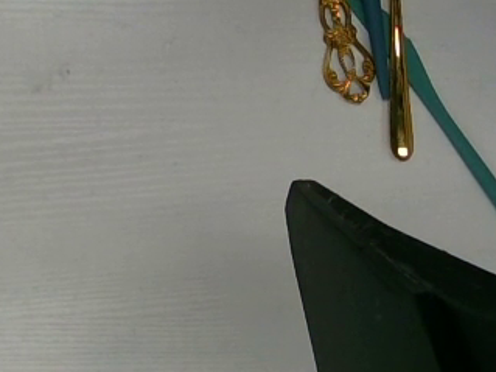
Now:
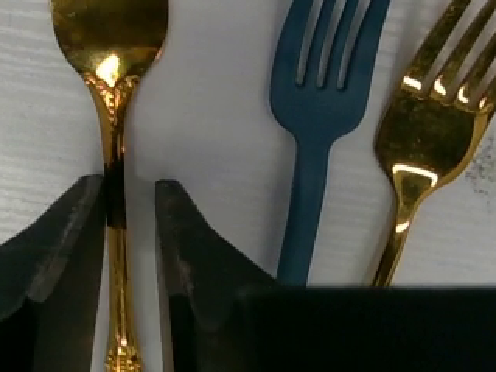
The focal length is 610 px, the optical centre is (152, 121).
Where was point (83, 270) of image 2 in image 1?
on the gripper
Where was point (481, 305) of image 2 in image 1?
on the gripper
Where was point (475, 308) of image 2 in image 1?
on the gripper
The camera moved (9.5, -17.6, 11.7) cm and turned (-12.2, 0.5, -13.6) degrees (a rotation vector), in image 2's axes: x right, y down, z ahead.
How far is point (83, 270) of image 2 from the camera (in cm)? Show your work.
In image 1: it moves with the camera, so can't triangulate
Depth ≈ 11.9 cm
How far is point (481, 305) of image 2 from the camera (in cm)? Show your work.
In image 1: it moves with the camera, so can't triangulate
Depth ≈ 3.4 cm
